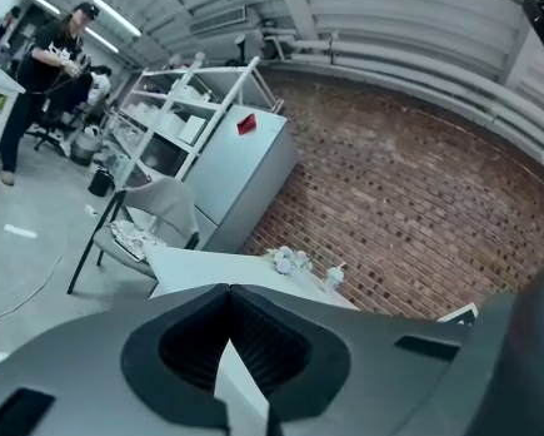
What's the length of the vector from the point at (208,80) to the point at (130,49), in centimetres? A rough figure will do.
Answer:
416 cm
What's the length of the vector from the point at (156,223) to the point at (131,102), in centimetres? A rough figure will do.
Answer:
292 cm
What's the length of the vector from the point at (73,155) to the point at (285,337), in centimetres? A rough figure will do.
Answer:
320 cm
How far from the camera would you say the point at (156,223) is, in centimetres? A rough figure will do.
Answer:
139 cm
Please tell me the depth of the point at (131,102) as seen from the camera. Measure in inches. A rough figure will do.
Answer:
97 in
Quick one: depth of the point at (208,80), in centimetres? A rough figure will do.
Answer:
176 cm
